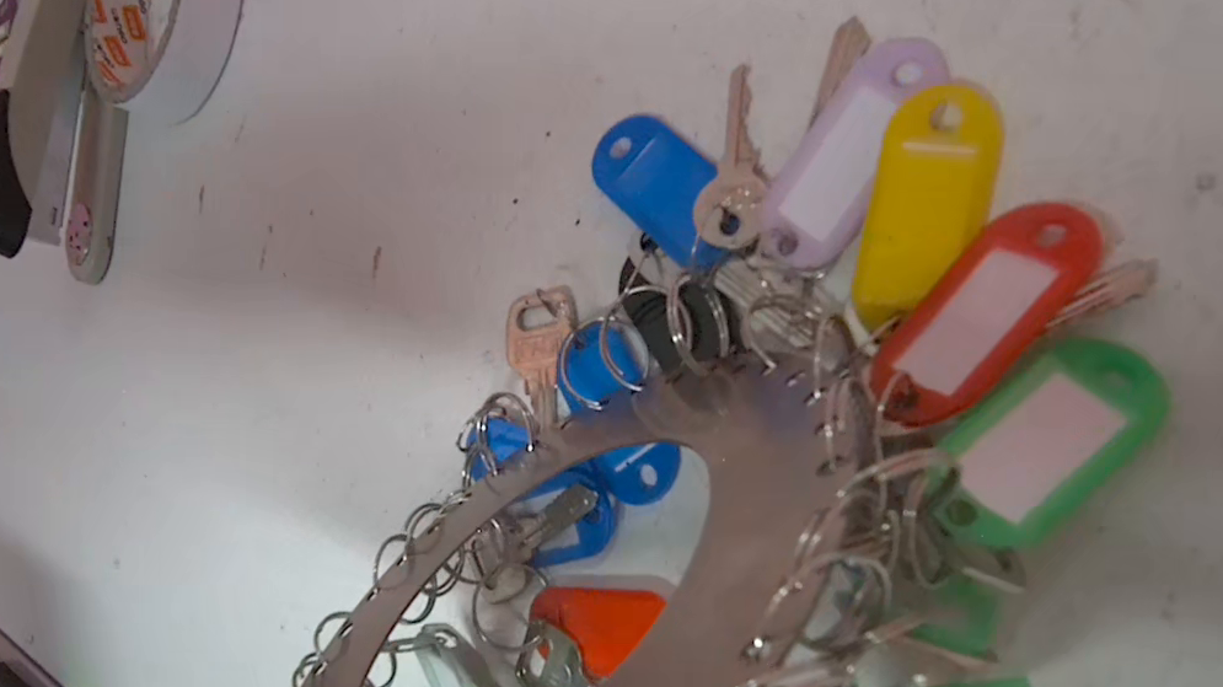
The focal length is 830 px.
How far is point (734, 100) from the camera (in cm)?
19.8
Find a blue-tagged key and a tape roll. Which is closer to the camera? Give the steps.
Blue-tagged key: at (654, 172), depth ≈ 20.1 cm
Tape roll: at (164, 19), depth ≈ 35.4 cm
Compare the depths: 20.1 < 35.4
Closer: blue-tagged key
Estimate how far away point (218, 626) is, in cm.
33.4
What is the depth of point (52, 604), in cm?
43.3
